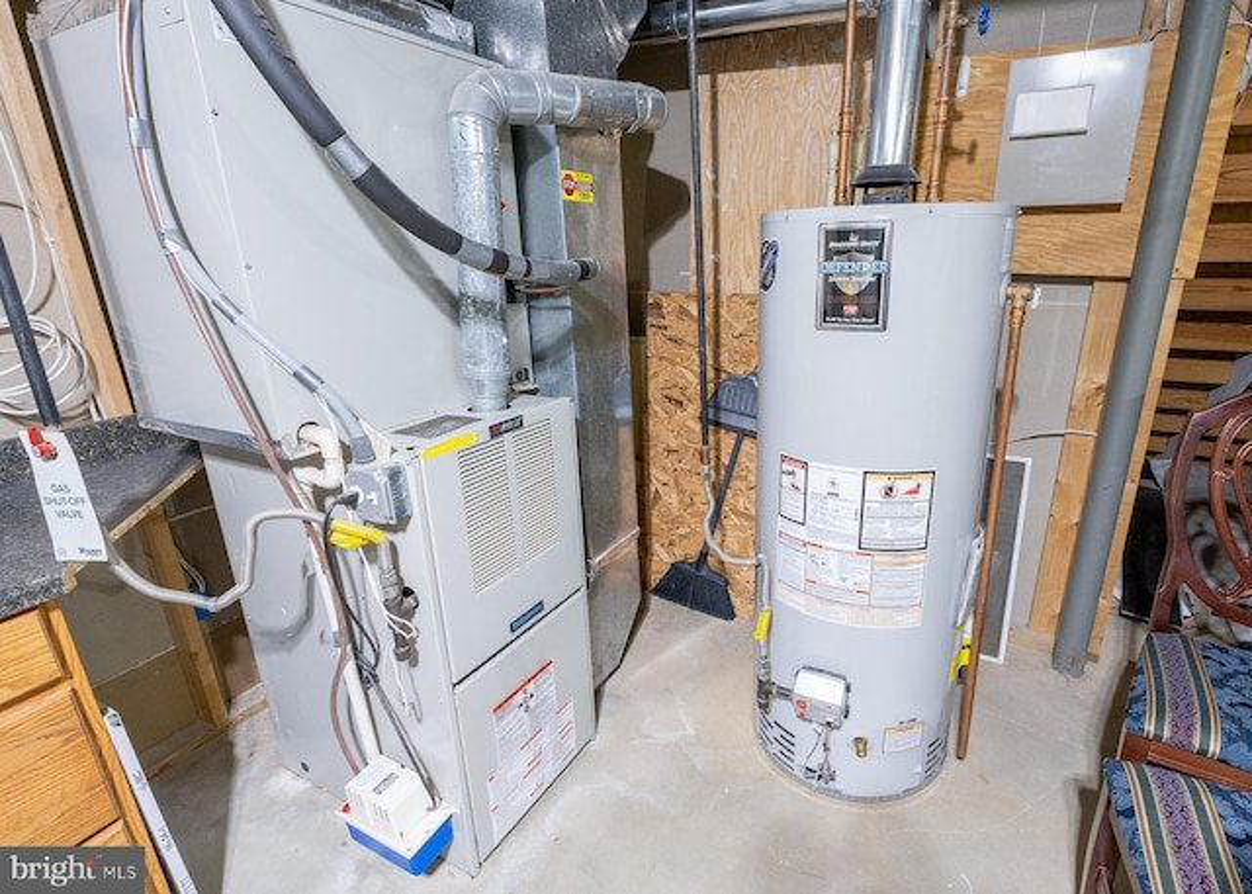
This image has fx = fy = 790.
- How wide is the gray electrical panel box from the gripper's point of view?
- About 0.38 meters.
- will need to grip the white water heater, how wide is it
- About 0.51 meters.
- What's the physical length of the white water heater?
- About 1.35 meters.
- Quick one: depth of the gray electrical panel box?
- About 2.05 meters.
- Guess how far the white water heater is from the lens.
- About 1.77 meters.
